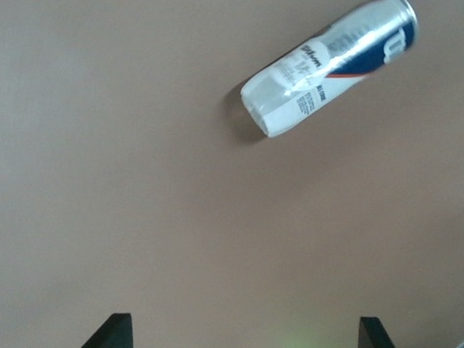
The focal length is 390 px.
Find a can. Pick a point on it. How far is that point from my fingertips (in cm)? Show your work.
Where the fingertips would meet: at (246, 338), depth ≈ 16.4 cm
Can: at (372, 35), depth ≈ 43.0 cm
Forward = object depth − fingertip depth = 43.0 − 16.4 = 26.6 cm
Right of the fingertips ≈ 12.4 cm
Down from the fingertips ≈ -24.0 cm
Total distance = √(forward² + right² + down²) = √(26.6² + 12.4² + (-24.0)²) = 37.9 cm
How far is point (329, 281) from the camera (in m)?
0.628
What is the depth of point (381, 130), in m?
0.562
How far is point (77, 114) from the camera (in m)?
0.428
